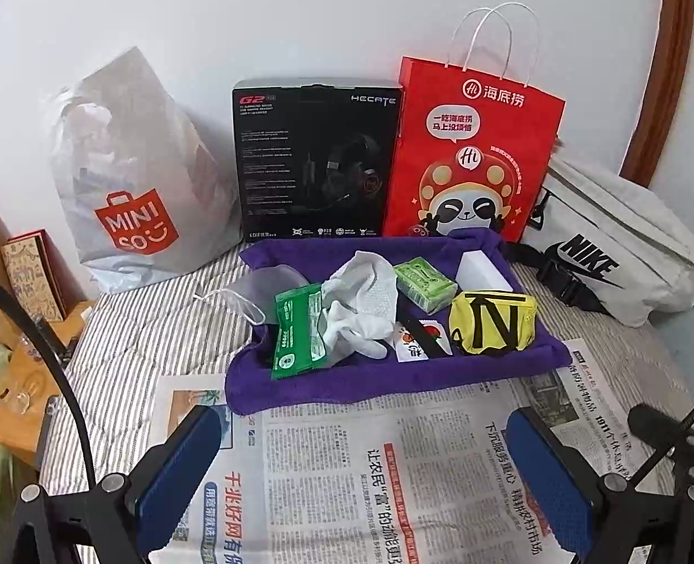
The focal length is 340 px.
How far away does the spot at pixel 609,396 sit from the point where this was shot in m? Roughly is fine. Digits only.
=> 0.33
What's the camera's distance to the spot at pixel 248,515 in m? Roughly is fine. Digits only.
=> 0.23
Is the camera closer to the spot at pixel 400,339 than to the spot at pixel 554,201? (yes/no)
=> yes
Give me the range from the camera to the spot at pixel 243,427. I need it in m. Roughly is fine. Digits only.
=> 0.30
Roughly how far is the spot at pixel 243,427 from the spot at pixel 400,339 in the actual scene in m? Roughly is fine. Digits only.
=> 0.19
